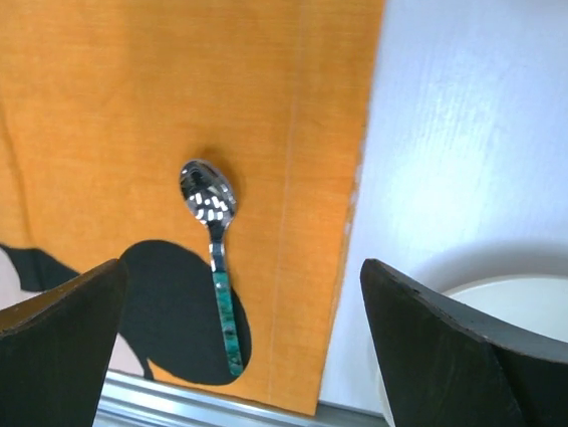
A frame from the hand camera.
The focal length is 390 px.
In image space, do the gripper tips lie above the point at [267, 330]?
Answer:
yes
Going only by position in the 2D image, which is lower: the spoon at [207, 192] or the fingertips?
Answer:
the fingertips
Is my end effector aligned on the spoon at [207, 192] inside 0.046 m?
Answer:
no
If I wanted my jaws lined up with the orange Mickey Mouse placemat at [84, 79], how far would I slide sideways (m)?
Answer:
0.121 m to the left
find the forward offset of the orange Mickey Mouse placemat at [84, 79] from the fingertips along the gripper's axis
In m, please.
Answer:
~0.182 m
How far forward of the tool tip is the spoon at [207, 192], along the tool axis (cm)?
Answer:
~11.0 cm
